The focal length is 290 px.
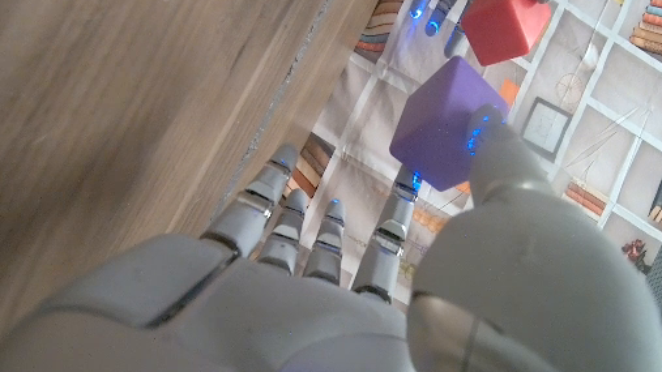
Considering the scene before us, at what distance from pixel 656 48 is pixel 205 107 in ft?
3.06

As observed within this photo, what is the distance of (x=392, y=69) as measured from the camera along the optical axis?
640 mm

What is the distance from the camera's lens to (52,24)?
134 millimetres

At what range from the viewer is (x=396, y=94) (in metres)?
0.64

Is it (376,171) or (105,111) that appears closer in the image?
(105,111)

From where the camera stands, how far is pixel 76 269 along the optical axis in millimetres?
204

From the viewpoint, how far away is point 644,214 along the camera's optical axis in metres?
0.59

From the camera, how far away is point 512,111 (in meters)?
0.61

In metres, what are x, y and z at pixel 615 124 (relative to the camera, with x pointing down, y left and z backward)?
(-0.127, -0.639, -0.602)

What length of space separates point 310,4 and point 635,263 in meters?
0.82

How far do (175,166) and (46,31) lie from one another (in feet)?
0.41

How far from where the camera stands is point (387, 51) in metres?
0.64

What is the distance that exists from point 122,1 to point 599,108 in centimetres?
83.6

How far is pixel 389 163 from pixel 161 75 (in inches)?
19.17

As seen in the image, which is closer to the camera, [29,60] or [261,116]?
[29,60]

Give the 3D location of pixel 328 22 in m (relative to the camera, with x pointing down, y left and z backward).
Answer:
(-0.209, 0.000, -0.426)

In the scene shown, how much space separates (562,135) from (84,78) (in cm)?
77.6

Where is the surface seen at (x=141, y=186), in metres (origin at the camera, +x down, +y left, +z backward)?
(0.001, 0.134, -0.226)

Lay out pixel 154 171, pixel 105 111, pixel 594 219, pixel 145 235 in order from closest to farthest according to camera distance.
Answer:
pixel 105 111, pixel 154 171, pixel 145 235, pixel 594 219

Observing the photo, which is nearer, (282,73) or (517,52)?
(517,52)

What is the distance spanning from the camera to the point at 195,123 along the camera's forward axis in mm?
250

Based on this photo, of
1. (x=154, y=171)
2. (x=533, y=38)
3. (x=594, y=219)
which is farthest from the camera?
(x=594, y=219)

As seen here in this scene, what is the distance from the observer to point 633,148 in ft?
1.96
